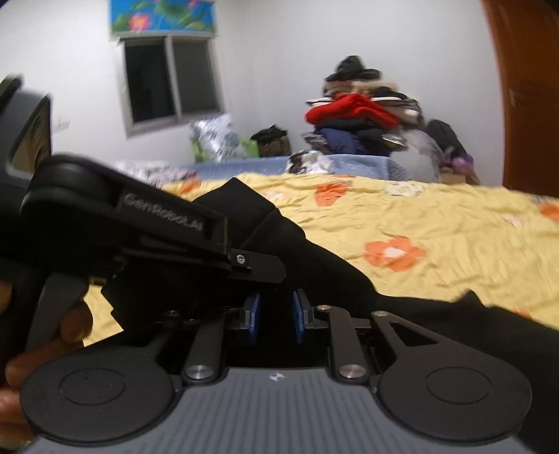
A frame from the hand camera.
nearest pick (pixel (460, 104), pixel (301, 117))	pixel (460, 104)
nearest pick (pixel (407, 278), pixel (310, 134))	pixel (407, 278)
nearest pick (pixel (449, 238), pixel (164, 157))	pixel (449, 238)
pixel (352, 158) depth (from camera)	1.02 m
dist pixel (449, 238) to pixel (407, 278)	0.14 m
